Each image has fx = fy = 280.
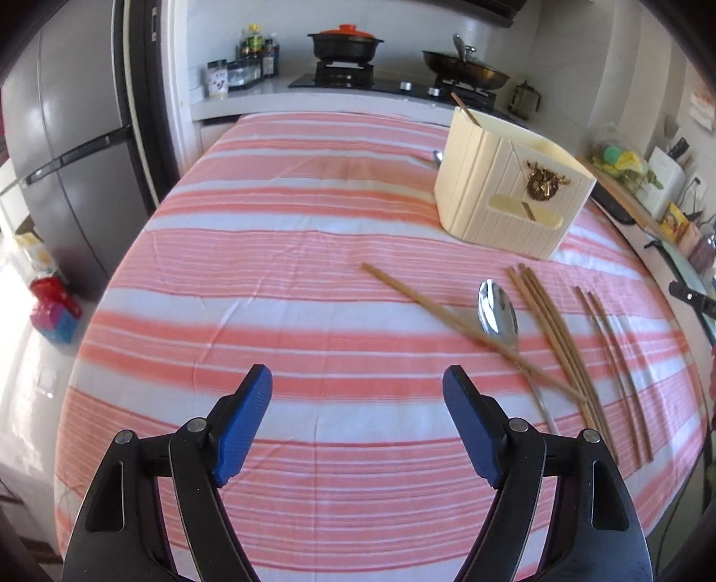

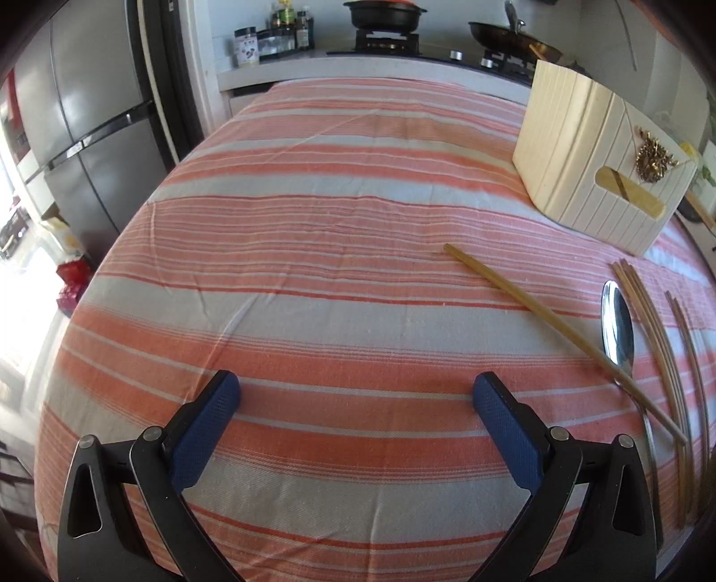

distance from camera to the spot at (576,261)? The depth is 15.1 centimeters.
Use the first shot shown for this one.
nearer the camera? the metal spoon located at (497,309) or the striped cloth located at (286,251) That would be the metal spoon.
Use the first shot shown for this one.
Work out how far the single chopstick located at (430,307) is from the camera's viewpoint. Somewhere near 21.6 centimeters.
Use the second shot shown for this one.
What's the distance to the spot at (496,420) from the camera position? It's about 8.3 centimeters away.
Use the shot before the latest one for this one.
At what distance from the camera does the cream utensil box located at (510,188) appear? The camera is 22.4 centimeters from the cream utensil box located at (510,188).
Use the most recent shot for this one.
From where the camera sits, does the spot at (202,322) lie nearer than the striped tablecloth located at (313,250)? Yes
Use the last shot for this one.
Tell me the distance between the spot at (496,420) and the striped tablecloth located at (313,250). 12.1 centimeters or so.
